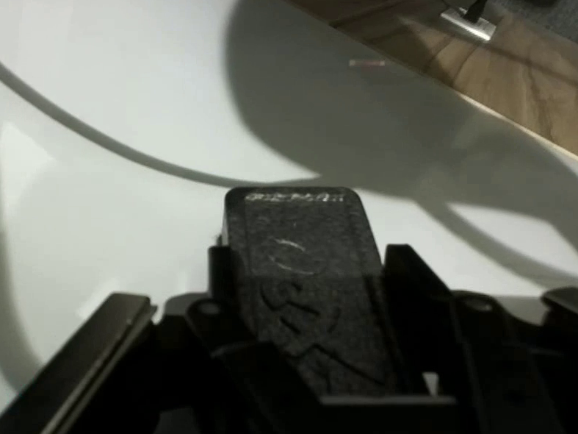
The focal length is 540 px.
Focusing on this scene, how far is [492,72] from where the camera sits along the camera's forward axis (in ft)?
2.220

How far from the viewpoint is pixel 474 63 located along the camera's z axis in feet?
2.229

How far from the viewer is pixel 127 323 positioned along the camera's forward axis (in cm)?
11.0

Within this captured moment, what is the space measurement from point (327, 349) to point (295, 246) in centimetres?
3.6

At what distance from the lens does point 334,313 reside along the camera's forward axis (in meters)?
0.155

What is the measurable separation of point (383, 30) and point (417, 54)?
0.054m

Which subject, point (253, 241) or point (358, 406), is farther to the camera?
point (253, 241)

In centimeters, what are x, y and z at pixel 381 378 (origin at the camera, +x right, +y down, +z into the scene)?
(2.3, 4.2, 14.3)

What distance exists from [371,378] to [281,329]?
2.6 cm

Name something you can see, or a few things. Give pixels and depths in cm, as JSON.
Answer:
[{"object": "duster", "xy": [298, 247], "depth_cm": 16.8}]

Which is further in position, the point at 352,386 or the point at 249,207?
the point at 249,207

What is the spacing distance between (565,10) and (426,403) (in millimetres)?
1412

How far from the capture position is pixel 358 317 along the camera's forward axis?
15.4cm

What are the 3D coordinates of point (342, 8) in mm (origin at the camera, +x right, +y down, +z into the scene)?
(61, -245, 651)

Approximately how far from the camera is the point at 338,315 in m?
0.154

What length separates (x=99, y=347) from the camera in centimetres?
10.2

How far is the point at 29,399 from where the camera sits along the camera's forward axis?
87 millimetres

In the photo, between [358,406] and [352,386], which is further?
[352,386]
